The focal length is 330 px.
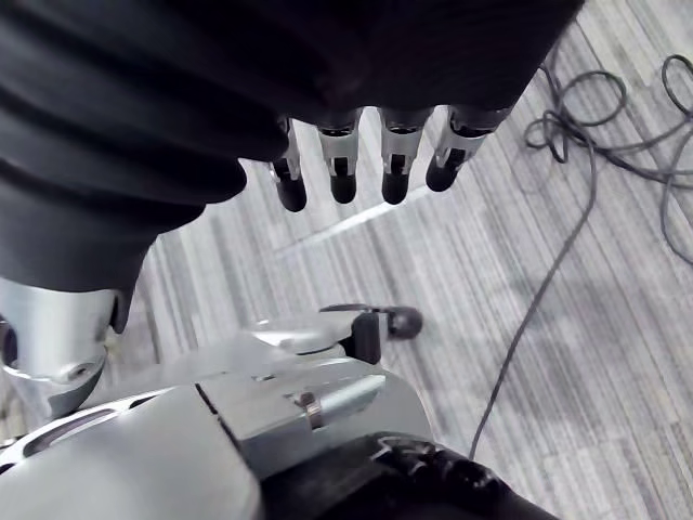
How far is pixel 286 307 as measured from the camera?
638 mm

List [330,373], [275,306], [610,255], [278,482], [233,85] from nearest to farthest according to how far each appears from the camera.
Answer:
1. [233,85]
2. [278,482]
3. [330,373]
4. [610,255]
5. [275,306]

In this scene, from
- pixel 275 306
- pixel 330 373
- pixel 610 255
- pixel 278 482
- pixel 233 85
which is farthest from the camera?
pixel 275 306

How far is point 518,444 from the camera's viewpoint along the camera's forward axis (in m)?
0.499

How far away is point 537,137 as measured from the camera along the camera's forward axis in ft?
1.787

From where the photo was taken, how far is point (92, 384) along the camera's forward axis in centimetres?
15.1

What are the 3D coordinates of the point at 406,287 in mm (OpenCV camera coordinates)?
(121, 27, 577)

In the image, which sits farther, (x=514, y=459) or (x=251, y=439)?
(x=514, y=459)

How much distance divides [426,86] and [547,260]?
553 mm

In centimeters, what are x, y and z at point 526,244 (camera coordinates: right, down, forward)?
(30.3, -4.5, 53.0)

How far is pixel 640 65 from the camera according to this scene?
0.507 metres

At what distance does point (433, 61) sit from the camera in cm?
5.6

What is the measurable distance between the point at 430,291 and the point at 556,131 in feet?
1.080

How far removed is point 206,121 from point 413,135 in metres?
0.093

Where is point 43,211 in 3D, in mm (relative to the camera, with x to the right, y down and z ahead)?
(-70, -14, 79)

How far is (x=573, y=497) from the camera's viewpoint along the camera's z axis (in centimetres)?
46.9

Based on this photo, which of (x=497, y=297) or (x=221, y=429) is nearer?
(x=221, y=429)

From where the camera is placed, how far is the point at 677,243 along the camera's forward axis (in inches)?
18.54

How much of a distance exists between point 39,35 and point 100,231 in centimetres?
4.7

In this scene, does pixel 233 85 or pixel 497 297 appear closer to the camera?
pixel 233 85

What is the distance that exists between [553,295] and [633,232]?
0.474 ft

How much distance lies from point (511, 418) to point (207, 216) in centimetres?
68.2

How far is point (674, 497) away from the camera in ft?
1.423
